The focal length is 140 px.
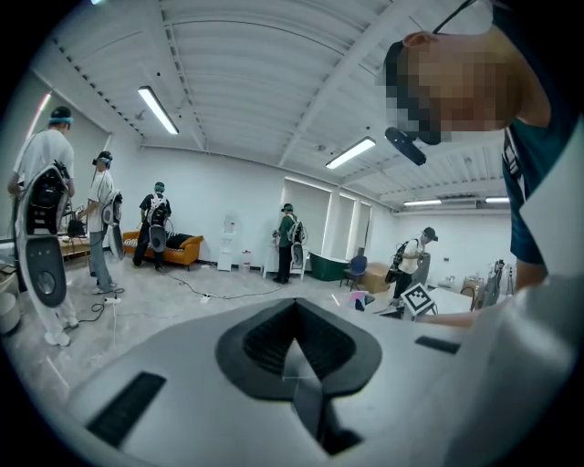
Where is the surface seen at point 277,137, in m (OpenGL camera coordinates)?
(-0.270, 1.783, -2.270)

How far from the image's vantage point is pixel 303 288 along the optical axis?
2587 millimetres

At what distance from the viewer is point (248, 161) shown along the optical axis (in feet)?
9.972

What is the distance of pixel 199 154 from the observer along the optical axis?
2.639 metres

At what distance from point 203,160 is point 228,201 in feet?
3.882

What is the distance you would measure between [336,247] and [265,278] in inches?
94.46

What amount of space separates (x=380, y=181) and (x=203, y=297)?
454.7cm

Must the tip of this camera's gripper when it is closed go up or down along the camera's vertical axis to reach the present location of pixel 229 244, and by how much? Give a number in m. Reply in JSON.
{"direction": "down", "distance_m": 0.211}

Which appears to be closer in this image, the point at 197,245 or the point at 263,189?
the point at 197,245

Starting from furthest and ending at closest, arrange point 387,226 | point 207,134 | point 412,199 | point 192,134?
point 387,226, point 412,199, point 207,134, point 192,134

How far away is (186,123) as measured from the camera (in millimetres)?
1589

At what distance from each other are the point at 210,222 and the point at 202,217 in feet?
0.711

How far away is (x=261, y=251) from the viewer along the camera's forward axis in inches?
126.30

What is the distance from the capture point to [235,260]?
301.7 centimetres

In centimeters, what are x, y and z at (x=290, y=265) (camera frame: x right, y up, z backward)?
(-3.7, -74.4, -299.0)

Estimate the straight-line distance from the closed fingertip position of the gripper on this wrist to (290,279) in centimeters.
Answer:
302.0

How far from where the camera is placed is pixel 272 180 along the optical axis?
3.255 metres

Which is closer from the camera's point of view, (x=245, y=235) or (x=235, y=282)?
(x=235, y=282)

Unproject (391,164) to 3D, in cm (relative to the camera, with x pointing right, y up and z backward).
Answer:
(192.2, 132.3, -218.7)

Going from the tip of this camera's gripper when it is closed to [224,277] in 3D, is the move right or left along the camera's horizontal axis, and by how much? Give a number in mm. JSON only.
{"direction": "left", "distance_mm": 1284}

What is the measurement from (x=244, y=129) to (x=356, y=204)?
378.4 centimetres

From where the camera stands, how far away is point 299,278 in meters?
3.117

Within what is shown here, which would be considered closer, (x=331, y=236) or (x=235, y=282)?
(x=235, y=282)

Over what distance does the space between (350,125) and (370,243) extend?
150.62 inches

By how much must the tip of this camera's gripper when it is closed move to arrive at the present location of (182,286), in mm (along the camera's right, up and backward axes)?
(-1647, -767, -1557)

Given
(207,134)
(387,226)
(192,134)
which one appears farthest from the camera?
(387,226)

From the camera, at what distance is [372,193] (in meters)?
4.055
